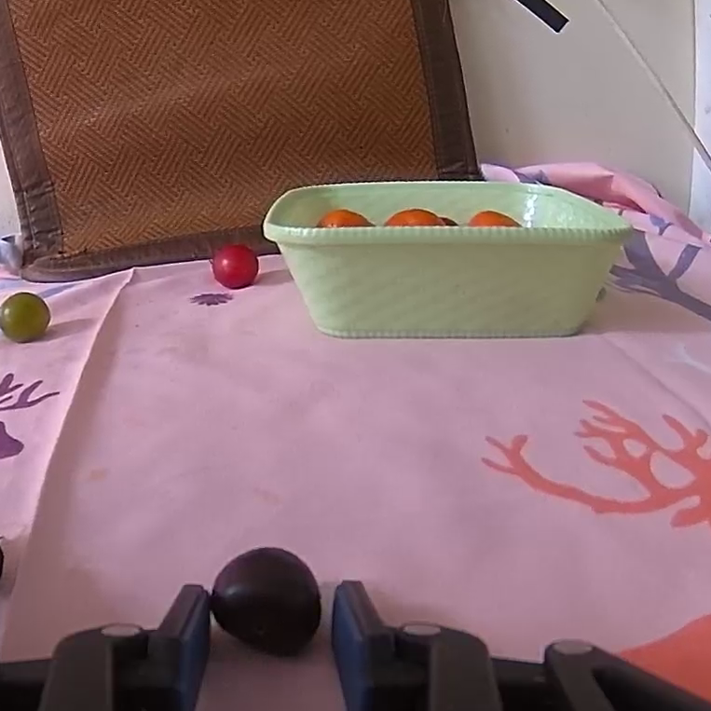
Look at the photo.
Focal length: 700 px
Should a planner that only sees the right half of the picture be able to grasp the pale green basket near (528, 279)? Yes
Scanning the photo from top to bottom, do you reach the dark fruit near (265, 594) after the red fruit near (234, 266)? Yes
